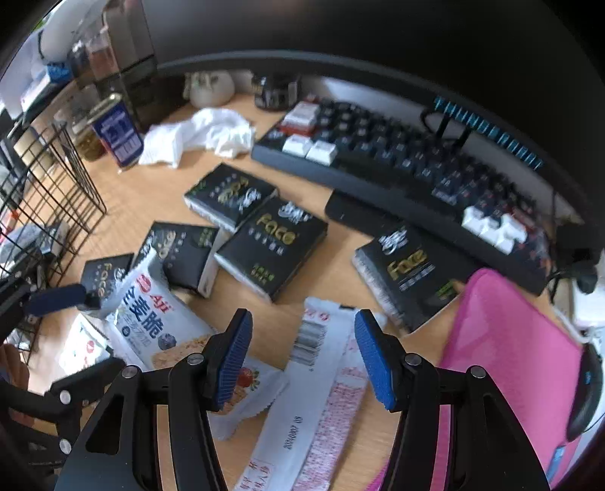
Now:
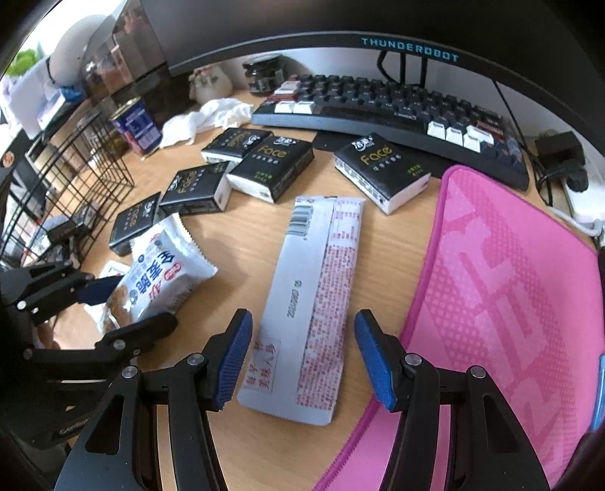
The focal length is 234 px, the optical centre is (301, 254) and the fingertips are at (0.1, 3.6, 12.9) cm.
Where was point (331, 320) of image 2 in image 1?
[326, 455]
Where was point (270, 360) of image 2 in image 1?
[264, 478]
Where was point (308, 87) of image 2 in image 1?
[328, 120]
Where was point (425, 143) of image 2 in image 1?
[457, 235]
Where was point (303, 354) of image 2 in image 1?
[296, 478]
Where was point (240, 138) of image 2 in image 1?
[235, 190]
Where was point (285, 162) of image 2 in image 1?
[291, 254]
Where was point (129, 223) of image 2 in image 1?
[97, 289]
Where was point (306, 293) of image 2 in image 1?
[305, 430]
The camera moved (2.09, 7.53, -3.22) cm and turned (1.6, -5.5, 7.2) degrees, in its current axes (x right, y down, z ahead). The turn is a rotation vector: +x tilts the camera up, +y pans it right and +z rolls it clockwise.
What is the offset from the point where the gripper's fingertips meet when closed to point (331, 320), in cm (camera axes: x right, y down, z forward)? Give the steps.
In image 1: (326, 455)
Lens distortion: too large to triangulate
Depth by eye ≈ 11.8 cm
Right of the camera ≈ 1.6 cm
Down from the camera ≈ 3.5 cm
From the fingertips = (right, down, depth) - fingertips = (1.6, 3.5, 11.8) - (0.1, 3.6, 12.9) = (1.5, -0.1, -1.1) cm
Would closing now pinch that exact spot? yes
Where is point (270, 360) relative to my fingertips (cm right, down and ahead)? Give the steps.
In image 1: (264, 478)
Lens distortion: too large to triangulate
Depth by eye ≈ 11.4 cm
Right of the camera ≈ -1.7 cm
Down from the camera ≈ 5.6 cm
From the fingertips = (right, down, depth) - fingertips = (-1.7, 5.6, 11.4) - (0.1, 3.6, 12.9) = (-1.8, 2.0, -1.5) cm
Would closing now pinch that exact spot? maybe
